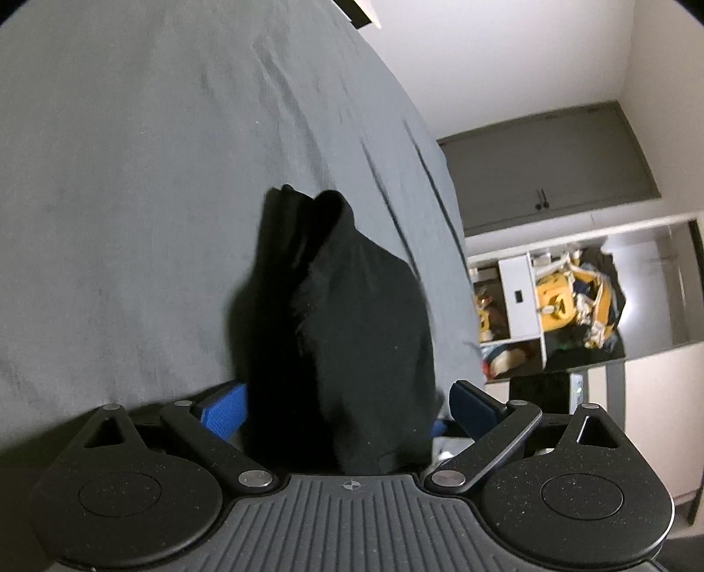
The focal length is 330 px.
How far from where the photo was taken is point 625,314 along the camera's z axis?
5.526 ft

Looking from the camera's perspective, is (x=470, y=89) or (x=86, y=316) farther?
(x=470, y=89)

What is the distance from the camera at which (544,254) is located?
1698 millimetres

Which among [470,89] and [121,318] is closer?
[121,318]

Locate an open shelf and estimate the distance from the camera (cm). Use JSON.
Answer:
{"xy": [563, 299], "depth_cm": 160.2}

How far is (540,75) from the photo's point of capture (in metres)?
1.514

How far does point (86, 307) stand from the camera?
0.072 meters

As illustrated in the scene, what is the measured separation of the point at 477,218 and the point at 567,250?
0.752 meters

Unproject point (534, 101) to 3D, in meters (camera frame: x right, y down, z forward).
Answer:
(1.361, -1.491, 1.796)

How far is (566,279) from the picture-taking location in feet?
5.366

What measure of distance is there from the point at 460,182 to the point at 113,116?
2516mm

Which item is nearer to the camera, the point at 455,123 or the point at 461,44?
the point at 461,44

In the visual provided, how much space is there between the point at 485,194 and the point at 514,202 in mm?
220

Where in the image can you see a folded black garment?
[352, 330]

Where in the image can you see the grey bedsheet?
(110, 176)

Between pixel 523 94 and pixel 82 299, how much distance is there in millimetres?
2590

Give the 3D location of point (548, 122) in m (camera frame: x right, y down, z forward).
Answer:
(1.532, -1.403, 1.908)

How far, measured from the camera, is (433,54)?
143.6 centimetres

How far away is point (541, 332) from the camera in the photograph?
1663 mm

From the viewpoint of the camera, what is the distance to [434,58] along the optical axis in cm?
147.0
